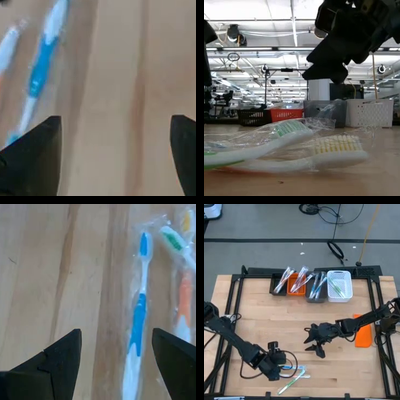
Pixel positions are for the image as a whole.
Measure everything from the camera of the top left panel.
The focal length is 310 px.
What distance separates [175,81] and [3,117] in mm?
139

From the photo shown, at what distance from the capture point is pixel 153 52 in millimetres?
240

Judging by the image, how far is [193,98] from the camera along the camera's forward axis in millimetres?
212

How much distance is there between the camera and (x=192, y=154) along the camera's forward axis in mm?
90

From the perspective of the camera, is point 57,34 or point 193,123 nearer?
point 193,123

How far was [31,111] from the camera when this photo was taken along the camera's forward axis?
246mm

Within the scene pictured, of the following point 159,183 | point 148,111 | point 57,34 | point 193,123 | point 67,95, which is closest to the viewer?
point 193,123

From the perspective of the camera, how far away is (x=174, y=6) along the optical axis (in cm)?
25.5

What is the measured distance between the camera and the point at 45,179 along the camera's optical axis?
0.265ft

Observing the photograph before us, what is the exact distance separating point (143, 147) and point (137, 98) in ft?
0.120

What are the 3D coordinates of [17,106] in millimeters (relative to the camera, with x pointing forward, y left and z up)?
(254, 66, -6)

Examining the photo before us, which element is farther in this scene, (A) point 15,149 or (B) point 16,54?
(B) point 16,54

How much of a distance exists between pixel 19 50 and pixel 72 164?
0.127 m

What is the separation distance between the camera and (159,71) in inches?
9.06

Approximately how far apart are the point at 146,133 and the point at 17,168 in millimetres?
152

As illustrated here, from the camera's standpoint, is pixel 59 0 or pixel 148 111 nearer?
pixel 148 111

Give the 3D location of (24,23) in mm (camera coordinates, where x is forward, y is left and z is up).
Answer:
(302, 74, 74)

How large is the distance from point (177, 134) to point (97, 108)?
133 millimetres

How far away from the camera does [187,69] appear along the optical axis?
224 mm

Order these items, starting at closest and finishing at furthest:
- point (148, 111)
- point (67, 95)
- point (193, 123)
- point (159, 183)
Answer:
point (193, 123), point (159, 183), point (148, 111), point (67, 95)

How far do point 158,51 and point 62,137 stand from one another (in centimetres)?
9.7

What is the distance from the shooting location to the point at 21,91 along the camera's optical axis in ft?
0.858

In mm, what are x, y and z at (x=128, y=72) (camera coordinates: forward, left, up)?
(238, -23, 20)
